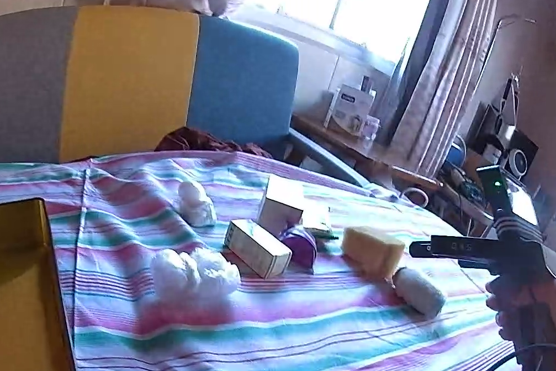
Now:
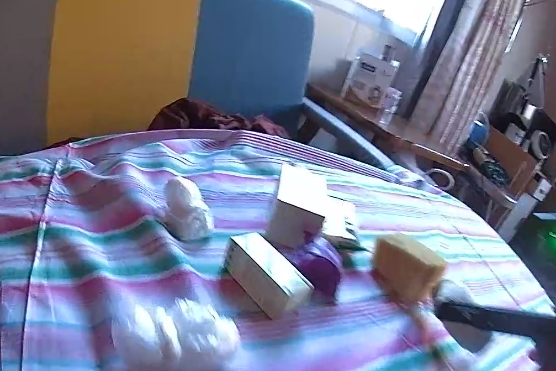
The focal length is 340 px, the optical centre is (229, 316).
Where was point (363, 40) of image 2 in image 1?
[344, 73]
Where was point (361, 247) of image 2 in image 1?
[333, 236]
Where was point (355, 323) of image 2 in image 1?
[329, 286]
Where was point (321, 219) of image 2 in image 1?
[300, 212]
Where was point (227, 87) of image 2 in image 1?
[221, 118]
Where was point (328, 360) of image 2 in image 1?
[308, 306]
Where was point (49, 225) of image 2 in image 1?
[89, 210]
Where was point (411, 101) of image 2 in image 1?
[390, 128]
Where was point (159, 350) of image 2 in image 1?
[185, 275]
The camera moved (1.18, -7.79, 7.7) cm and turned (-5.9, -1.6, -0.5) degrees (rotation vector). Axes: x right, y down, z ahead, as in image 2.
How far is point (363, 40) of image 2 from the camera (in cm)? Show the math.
In image 1: (344, 73)
Lens distortion: too large to triangulate
Estimated depth ≈ 101.9 cm
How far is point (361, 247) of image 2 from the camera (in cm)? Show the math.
In image 1: (333, 236)
Lens distortion: too large to triangulate
Estimated depth ≈ 34.8 cm
